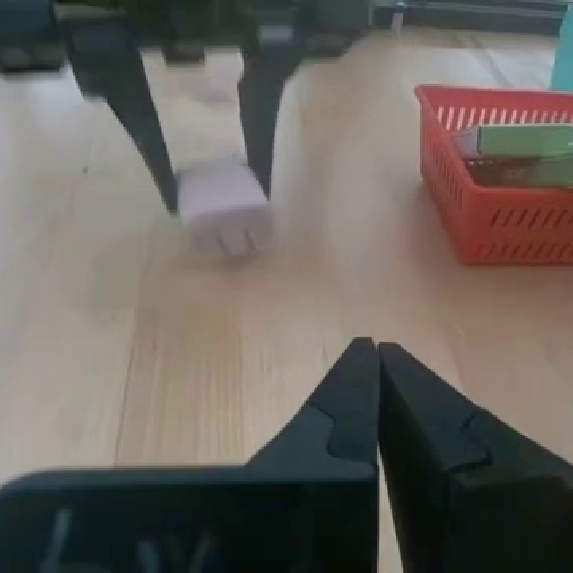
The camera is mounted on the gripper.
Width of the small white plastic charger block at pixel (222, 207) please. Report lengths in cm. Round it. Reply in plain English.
The breadth of the small white plastic charger block at pixel (222, 207) is about 4 centimeters.

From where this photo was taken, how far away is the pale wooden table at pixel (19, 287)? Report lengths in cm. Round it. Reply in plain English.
The pale wooden table at pixel (19, 287) sits 23 centimeters from the camera.

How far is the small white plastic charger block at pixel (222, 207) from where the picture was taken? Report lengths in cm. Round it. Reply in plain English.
Looking through the camera, the small white plastic charger block at pixel (222, 207) is about 25 centimeters away.

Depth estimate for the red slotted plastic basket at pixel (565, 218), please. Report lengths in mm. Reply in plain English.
The distance between the lens and the red slotted plastic basket at pixel (565, 218) is 254 millimeters.

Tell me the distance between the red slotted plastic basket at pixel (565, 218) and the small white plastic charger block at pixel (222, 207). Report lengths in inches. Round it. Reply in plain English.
In the real scene, the red slotted plastic basket at pixel (565, 218) and the small white plastic charger block at pixel (222, 207) are separated by 7 inches, point to point.

